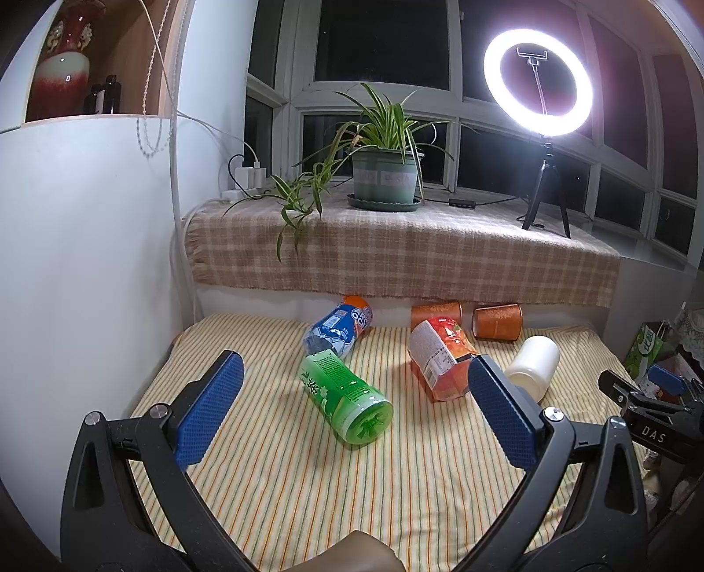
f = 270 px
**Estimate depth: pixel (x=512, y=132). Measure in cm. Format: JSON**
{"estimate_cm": 94.5}

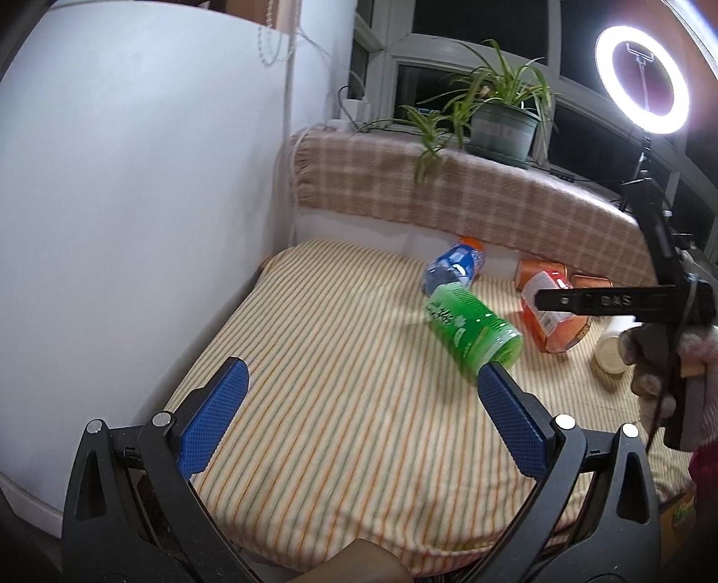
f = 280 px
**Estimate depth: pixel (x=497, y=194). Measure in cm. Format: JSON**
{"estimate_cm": 38.4}

